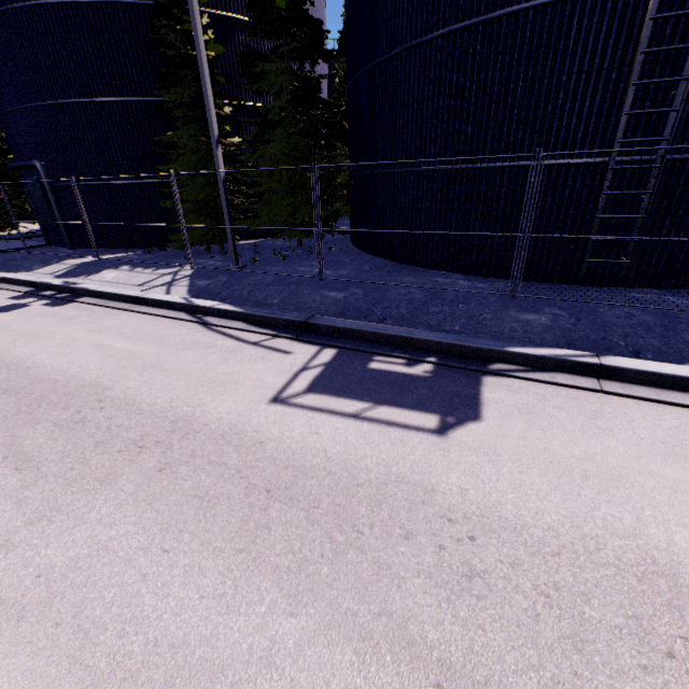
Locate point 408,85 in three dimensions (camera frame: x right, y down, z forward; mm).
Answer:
(1858, -7510, 9992)

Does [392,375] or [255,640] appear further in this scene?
[392,375]

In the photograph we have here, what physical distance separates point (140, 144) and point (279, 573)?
60.2ft

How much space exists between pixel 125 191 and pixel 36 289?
7.39 m

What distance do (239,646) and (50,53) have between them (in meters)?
21.0

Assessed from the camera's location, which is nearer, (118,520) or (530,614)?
(530,614)

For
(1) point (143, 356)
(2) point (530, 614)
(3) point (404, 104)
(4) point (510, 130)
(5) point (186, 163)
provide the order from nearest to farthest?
(2) point (530, 614) < (1) point (143, 356) < (4) point (510, 130) < (3) point (404, 104) < (5) point (186, 163)

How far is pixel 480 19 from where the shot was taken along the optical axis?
8148mm

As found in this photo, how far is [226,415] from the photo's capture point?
15.3 ft

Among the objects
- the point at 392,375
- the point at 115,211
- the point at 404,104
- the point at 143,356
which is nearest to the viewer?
the point at 392,375

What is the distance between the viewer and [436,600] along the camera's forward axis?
8.36 ft

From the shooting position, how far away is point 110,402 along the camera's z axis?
199 inches

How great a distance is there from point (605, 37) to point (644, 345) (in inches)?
255

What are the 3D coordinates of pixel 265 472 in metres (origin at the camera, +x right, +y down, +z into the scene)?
(-0.86, 1.38, 3.73)

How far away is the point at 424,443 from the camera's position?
160 inches

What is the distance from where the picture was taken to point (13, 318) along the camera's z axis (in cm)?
853

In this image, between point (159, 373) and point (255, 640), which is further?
point (159, 373)

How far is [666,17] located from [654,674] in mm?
10238

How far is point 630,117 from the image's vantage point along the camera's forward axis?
751 centimetres

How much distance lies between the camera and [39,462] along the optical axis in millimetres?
3967

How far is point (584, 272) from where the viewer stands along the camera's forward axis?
8.73 m

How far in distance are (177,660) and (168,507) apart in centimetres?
134

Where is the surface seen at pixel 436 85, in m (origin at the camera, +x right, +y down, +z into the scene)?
(2.50, -7.03, 9.35)
